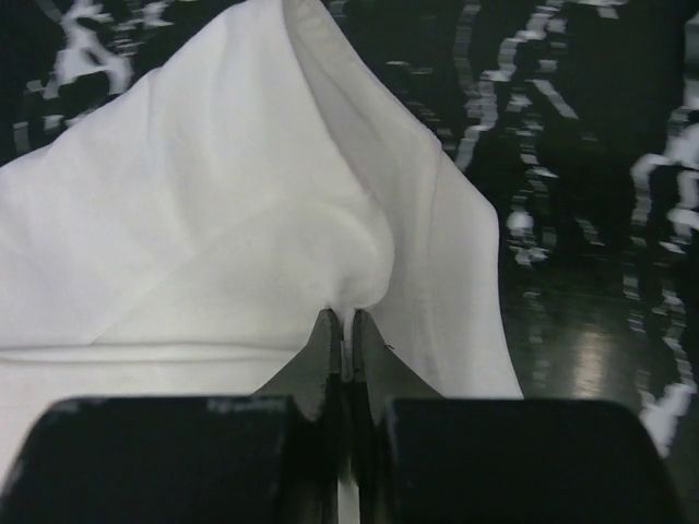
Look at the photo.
How far is it from the surface at (230, 135) over to the surface at (554, 66)? Tell me briefly.
=> Close to 4.5 in.
Measure how far the surface at (616, 23) and the surface at (448, 38) are from each other. Tell me briefly.
=> I'd say 2.2 in.
distance camera the surface at (554, 66)
Tell me briefly.
=> I'd estimate 5.8 in.
